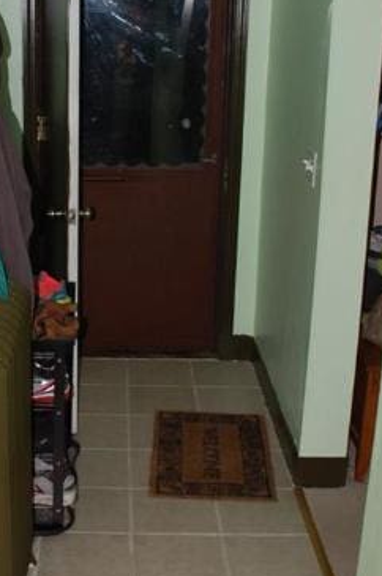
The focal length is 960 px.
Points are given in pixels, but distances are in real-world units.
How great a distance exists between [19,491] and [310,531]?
1.18 meters

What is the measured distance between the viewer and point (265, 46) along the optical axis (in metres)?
4.26

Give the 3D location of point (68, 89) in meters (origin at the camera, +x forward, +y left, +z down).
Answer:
(3.35, 0.43, -0.70)

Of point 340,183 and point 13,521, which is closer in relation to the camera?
point 13,521

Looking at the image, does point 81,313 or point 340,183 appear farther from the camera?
point 81,313

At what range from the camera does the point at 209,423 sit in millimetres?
4024

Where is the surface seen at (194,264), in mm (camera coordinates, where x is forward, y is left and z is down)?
(4597, -17, -113)

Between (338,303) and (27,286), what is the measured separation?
1.13 metres

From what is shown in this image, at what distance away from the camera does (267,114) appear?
430 centimetres

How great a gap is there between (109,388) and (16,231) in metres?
1.61

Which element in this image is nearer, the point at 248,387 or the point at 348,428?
the point at 348,428

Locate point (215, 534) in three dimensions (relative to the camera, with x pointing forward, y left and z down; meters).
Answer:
(3.28, -0.08, 0.83)

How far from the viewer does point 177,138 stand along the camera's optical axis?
4.40m

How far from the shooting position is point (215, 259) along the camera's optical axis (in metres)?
4.58

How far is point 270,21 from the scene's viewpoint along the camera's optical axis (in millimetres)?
4231

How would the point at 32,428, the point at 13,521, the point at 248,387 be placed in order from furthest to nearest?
the point at 248,387 → the point at 32,428 → the point at 13,521

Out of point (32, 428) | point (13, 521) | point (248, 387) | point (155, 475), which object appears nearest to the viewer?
point (13, 521)

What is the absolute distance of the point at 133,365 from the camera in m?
4.58

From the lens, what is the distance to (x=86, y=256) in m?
4.53

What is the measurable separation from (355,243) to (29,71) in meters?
1.69

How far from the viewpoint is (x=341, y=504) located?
11.5 ft

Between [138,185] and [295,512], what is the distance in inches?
68.1

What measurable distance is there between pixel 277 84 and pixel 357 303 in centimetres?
115
